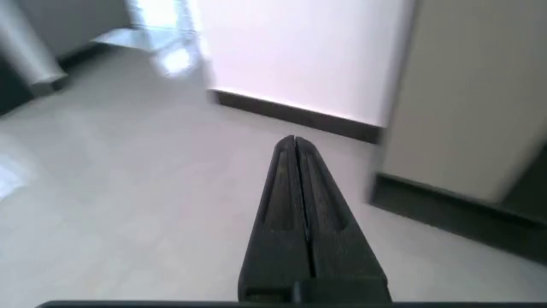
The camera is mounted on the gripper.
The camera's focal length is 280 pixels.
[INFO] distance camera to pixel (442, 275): 476 millimetres.
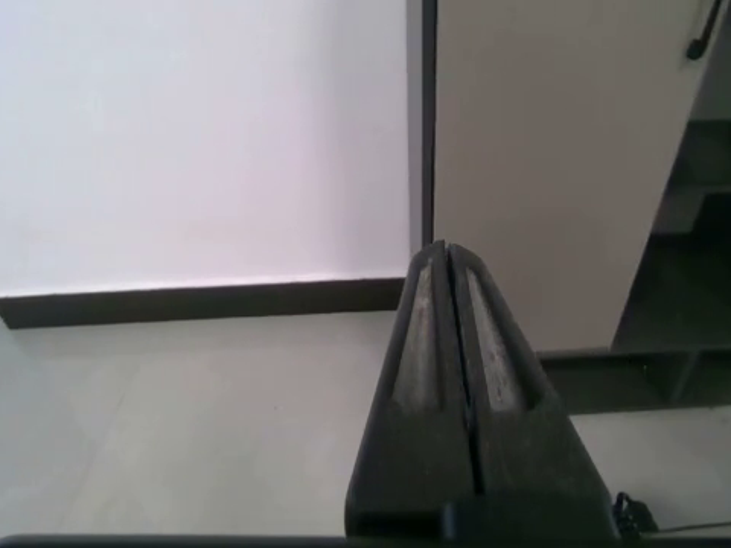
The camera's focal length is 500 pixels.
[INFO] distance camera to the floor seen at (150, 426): 560 millimetres.
